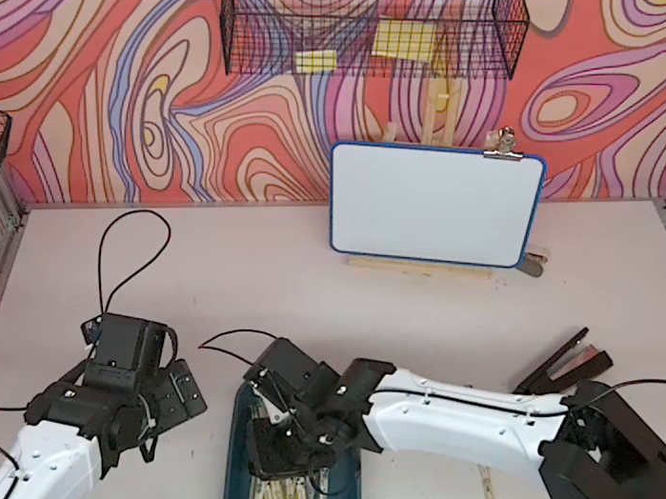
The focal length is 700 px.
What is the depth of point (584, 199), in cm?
126.8
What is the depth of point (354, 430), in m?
0.645
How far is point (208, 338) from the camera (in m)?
0.827
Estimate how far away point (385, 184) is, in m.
0.970
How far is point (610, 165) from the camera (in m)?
1.218
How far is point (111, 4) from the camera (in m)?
0.986
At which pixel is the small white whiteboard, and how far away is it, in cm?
(448, 204), 99.9 cm
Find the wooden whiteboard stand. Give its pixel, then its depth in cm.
(439, 113), 93.6 cm
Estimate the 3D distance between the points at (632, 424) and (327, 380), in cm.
29.2
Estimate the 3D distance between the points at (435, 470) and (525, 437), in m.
0.407
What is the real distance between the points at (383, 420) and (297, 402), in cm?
10.7
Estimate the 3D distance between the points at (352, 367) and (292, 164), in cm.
59.2
